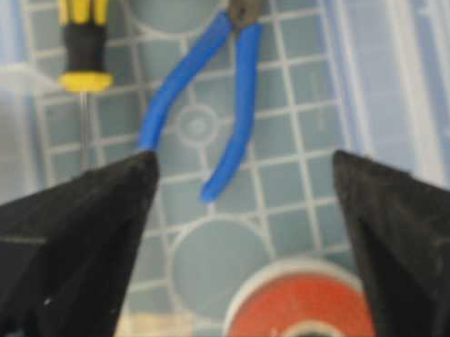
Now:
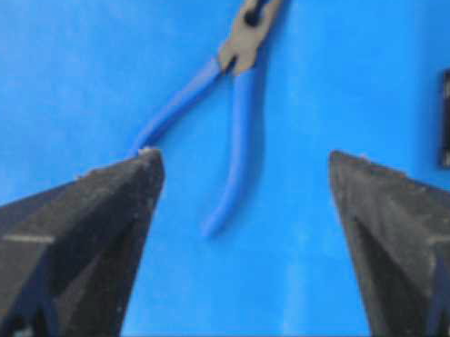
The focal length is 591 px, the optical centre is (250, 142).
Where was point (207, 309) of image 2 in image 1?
out of view
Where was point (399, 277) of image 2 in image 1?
on the gripper
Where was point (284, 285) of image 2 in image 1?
out of view
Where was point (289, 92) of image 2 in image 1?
out of view
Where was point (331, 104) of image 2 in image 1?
out of view
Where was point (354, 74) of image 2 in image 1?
out of view
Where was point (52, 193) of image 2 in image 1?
on the gripper
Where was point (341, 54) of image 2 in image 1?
out of view
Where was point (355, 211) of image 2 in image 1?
on the gripper
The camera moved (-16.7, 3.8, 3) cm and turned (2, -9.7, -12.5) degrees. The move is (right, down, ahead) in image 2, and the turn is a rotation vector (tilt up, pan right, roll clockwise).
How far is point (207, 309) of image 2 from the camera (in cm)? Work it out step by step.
In image 1: out of view, so can't triangulate
Depth by eye ≈ 28.4 cm
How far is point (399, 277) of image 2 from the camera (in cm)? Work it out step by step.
In image 1: it moves with the camera, so can't triangulate
Depth by eye ≈ 12.2 cm
